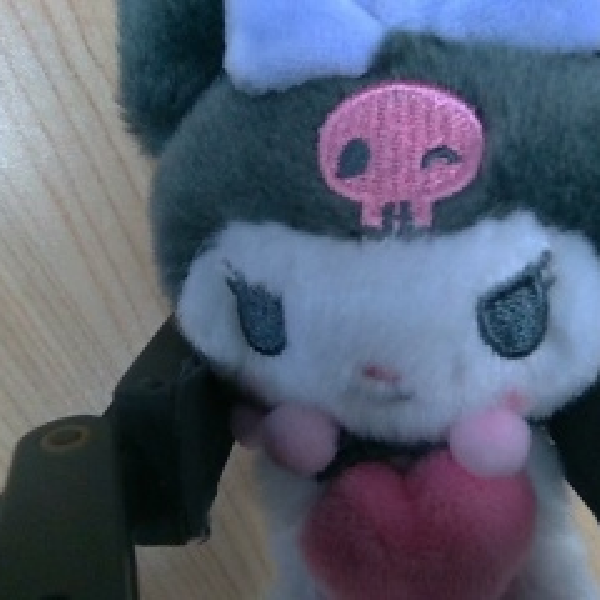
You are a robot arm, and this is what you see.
If the photo is trimmed a little at a time from the top, which of the plush toy or the pink heart gets cut off first?
the plush toy
If this photo were mirrored side-to-side, on which side of centre would the pink heart be: left or right?
left
Which way should the camera pan to push the embroidered pink skull further from the centre of the view, left or right?
left
With y pointing up, when moving the mouse from the pink heart to the plush toy, is the vertical offset positive or negative?
positive
